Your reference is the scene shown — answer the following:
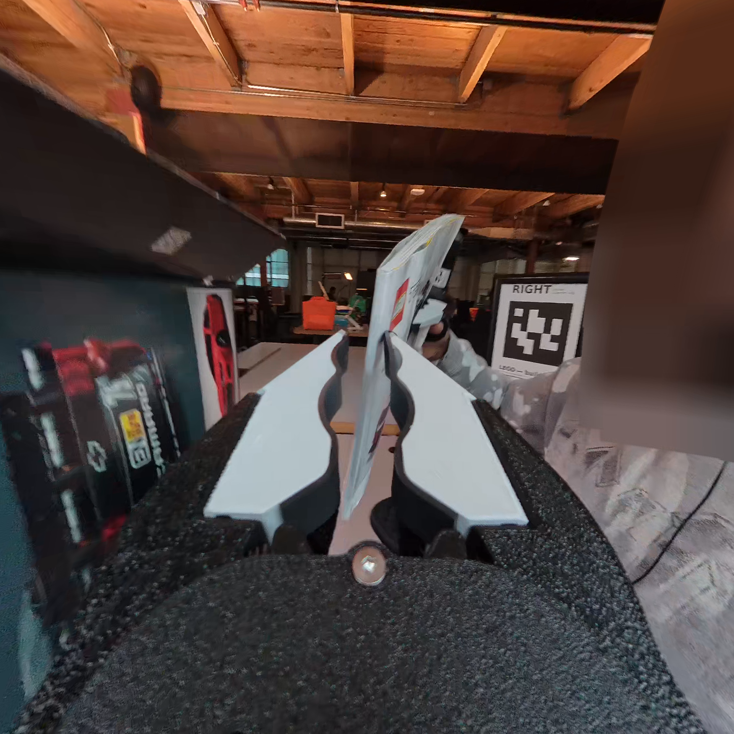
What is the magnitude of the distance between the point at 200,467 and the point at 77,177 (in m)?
0.11

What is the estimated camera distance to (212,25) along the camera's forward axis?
106.87 inches

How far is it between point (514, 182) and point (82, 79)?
499.5 cm

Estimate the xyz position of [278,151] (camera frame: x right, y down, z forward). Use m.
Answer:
(-1.030, -2.515, 3.601)

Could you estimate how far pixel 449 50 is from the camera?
304.0 cm

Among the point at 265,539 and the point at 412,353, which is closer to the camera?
the point at 265,539

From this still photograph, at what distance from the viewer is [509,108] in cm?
346.0

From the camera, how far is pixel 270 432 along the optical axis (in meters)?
0.08

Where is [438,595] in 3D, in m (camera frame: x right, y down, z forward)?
(0.011, 0.036, 0.048)

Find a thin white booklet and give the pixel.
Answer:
(401, 302)

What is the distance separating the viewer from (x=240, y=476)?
0.232ft

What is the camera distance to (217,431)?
8.2 centimetres

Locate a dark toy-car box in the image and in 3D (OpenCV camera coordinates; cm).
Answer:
(119, 397), at (-13.1, 1.6, 16.3)

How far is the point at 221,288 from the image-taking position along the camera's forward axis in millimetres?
270

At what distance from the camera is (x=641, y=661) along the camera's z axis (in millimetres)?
45

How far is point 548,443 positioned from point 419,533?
38.0 cm

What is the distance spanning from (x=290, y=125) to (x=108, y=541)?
443.1 centimetres

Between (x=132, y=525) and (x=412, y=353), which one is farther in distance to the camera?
(x=412, y=353)

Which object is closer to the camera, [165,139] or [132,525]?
[132,525]
